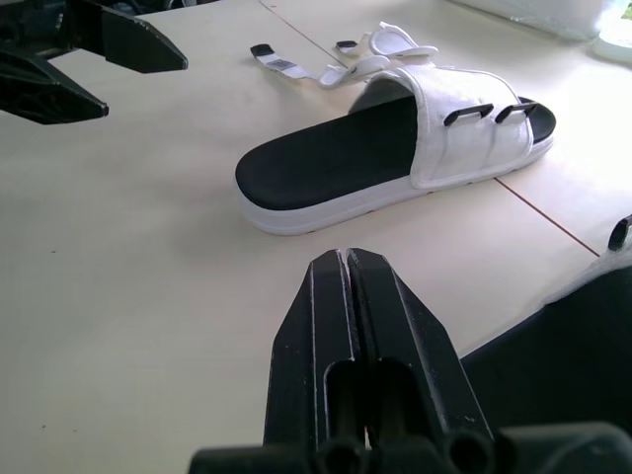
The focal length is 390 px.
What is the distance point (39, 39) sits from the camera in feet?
0.68

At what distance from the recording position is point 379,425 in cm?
6.0

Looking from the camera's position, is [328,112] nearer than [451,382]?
No

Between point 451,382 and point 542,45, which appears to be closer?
point 451,382

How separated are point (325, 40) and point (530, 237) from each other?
1.161 ft

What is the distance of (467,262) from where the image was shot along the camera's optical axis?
240 millimetres

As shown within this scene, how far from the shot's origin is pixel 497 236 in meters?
0.25

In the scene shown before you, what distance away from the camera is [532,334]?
0.20 metres

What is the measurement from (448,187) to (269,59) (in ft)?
0.88

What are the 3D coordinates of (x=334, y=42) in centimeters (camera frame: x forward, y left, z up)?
(46.8, -2.1, 24.3)

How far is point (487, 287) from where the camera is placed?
22.7 cm

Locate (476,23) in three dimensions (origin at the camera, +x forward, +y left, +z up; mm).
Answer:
(504, -211, 289)

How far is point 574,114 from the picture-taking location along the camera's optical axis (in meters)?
0.35

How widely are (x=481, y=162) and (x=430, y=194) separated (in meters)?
0.04

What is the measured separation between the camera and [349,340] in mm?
64

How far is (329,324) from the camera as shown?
0.07 meters

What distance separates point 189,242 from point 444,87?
0.20m

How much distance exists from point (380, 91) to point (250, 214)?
14.0 cm

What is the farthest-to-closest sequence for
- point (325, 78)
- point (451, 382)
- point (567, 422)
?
point (325, 78) → point (567, 422) → point (451, 382)

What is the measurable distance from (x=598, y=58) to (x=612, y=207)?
0.872 ft

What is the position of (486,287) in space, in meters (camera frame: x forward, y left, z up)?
(0.227, -0.100, -0.028)

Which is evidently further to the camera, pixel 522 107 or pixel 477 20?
pixel 477 20

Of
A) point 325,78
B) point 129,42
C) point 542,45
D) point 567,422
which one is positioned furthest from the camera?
point 542,45
